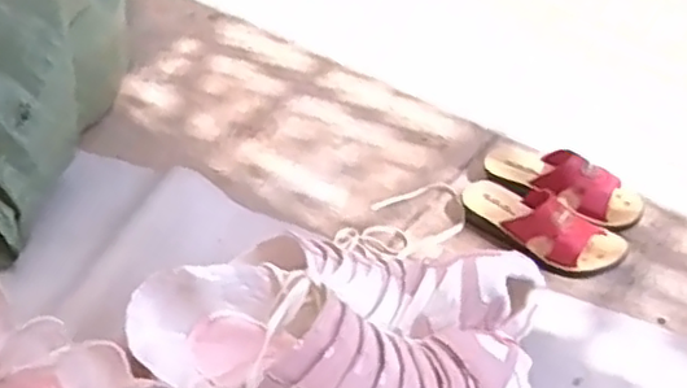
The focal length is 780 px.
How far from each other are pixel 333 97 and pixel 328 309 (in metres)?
0.657

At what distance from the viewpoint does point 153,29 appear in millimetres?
1596

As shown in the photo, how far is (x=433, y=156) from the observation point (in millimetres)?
1188

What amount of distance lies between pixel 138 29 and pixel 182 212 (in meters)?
0.624

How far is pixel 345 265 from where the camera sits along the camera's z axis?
85.2cm

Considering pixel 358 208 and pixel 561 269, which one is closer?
pixel 561 269

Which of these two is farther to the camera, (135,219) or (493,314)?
(135,219)

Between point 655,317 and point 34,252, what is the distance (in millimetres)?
861

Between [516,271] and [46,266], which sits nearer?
[516,271]

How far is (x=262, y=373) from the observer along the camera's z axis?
2.273 ft

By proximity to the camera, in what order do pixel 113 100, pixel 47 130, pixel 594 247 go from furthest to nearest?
pixel 113 100 > pixel 47 130 > pixel 594 247

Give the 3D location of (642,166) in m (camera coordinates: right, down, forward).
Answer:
(0.579, -0.053, 1.492)

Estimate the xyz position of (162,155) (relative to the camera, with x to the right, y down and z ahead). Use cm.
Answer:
(-29.5, -6.3, 129.1)

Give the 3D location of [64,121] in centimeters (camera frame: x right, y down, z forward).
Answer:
(-39.7, -10.3, 113.2)

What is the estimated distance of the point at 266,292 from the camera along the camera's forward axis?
30.34 inches

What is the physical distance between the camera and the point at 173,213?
112.4cm

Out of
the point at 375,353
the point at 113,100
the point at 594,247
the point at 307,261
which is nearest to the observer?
the point at 375,353

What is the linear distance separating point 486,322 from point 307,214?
0.391 metres

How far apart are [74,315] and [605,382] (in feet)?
2.263

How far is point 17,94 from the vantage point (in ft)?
3.575

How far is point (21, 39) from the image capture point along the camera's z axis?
110.6 centimetres

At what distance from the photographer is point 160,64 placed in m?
1.452

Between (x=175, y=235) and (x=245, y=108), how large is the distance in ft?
1.076
